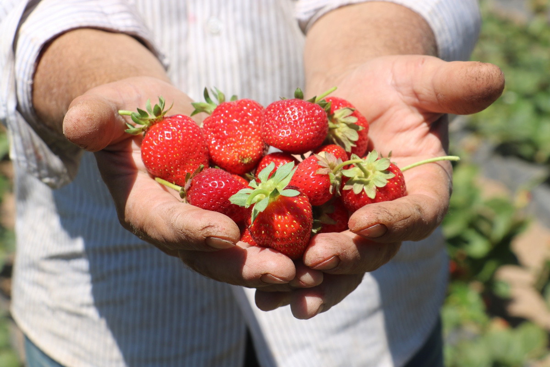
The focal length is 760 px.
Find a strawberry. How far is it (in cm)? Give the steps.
Location: (376, 180)
Edges: (341, 192), (457, 157)
Span in the image = √((457 − 341)² + (192 − 157)²) = 121 px
Real span ≈ 6.8 cm
Distance from the camera = focal length × real span / span in the image = 760 × 6.8 / 121 = 42.7 cm
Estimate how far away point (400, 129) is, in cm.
47.9
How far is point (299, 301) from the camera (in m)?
0.405
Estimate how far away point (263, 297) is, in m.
0.414
